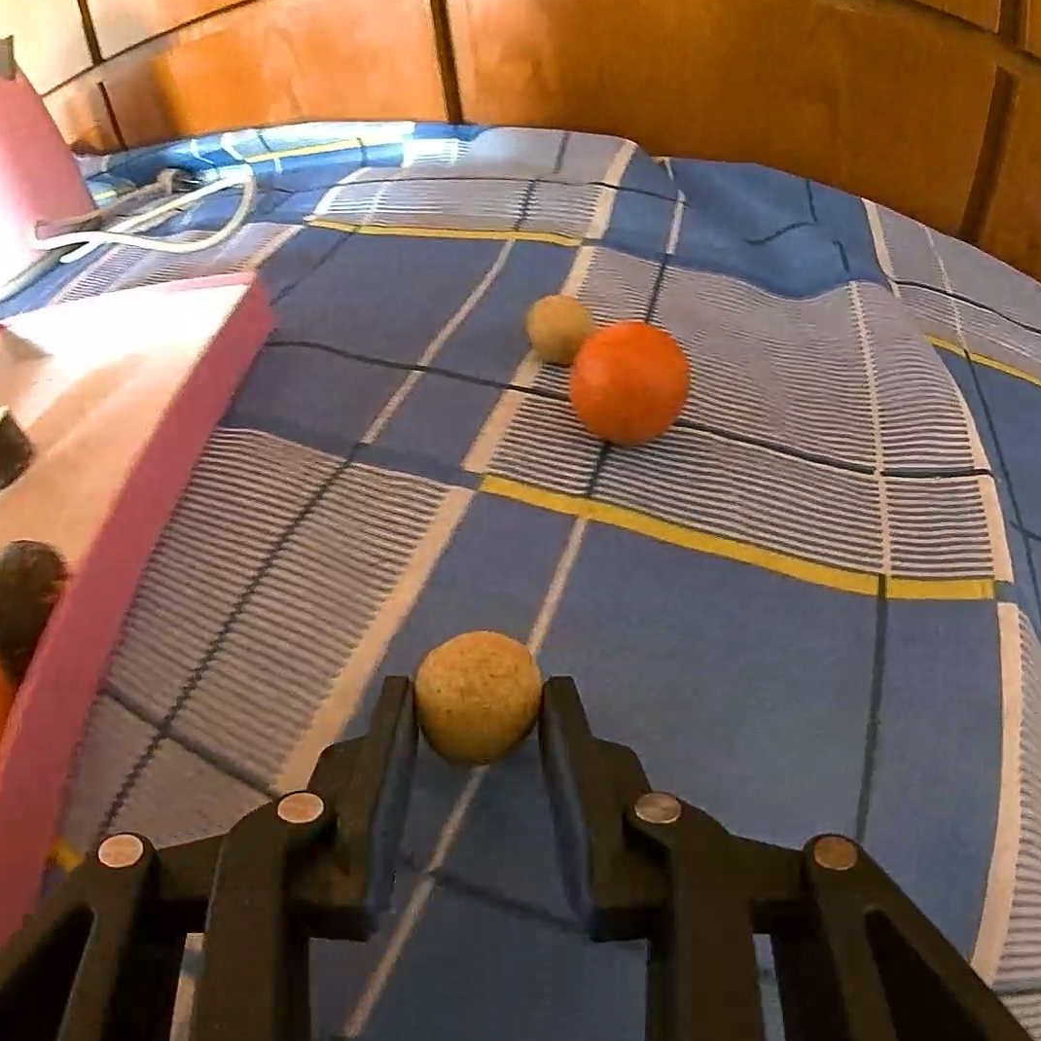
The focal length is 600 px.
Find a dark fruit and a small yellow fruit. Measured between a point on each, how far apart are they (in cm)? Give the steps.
Dark fruit: at (21, 582), depth ≈ 12.3 cm
Small yellow fruit: at (476, 687), depth ≈ 11.1 cm
Offset across the image ≈ 12.0 cm
Depth offset = 12.3 - 11.1 = 1.2 cm
Straight-line distance = sqrt(offset across the image^2 + depth offset^2) = sqrt(12.0^2 + 1.2^2) = 12.1 cm
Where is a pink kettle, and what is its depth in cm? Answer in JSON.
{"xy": [21, 182], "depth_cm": 31.6}
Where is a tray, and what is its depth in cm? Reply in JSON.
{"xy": [125, 379], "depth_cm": 23.5}
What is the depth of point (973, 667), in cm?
11.6
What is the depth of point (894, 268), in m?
0.241
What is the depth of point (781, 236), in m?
0.250
